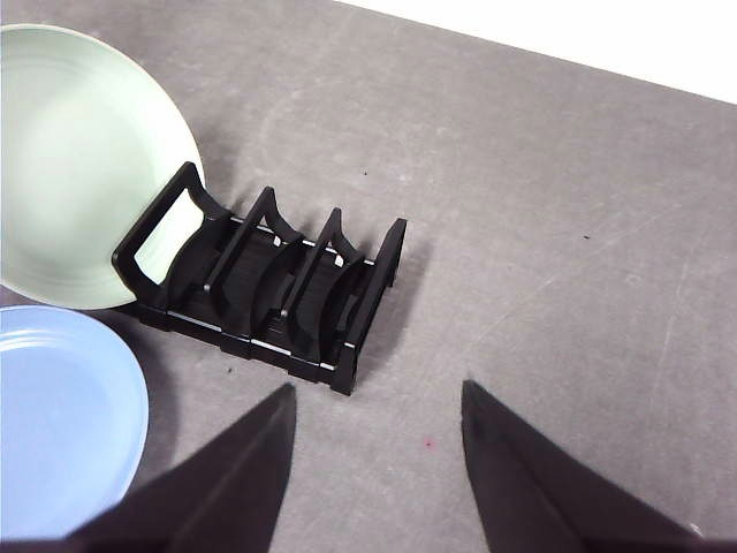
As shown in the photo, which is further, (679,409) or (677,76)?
(677,76)

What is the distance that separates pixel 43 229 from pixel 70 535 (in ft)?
1.222

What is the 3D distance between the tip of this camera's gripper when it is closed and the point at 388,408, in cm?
27.7

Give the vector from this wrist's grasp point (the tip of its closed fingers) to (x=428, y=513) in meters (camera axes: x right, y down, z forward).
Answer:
(0.034, 0.132, 0.229)

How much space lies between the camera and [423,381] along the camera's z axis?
15.95 inches

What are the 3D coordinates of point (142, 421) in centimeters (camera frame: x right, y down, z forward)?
(-15.7, 9.8, 34.8)

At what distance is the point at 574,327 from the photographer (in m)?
0.444

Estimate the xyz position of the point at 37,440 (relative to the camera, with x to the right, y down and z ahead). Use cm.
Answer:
(-23.0, 11.2, 35.1)

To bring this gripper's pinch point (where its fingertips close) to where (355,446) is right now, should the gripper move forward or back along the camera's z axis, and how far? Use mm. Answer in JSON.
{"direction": "forward", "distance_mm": 250}

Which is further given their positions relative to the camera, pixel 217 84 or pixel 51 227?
pixel 217 84

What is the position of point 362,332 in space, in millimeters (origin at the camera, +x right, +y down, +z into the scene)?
(-11, 39, 350)

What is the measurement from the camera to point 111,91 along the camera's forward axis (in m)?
0.414

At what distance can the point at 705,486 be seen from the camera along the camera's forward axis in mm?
378

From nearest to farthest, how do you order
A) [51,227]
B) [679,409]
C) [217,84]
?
[51,227]
[679,409]
[217,84]

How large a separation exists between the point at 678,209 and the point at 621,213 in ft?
0.212

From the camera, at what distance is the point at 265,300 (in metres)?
0.411

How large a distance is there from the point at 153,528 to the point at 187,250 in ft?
1.226

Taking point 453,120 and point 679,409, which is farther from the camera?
point 453,120

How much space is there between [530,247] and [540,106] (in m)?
0.215

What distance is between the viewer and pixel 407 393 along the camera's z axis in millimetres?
399

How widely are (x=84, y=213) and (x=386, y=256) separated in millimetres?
233

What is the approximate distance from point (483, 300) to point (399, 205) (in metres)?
0.126

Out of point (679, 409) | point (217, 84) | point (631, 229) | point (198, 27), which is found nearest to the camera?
point (679, 409)

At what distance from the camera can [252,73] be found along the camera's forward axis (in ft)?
1.963

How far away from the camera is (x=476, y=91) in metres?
0.618

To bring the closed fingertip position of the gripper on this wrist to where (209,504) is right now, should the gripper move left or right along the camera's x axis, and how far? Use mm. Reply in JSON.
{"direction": "left", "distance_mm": 25}

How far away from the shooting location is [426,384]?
1.326 ft
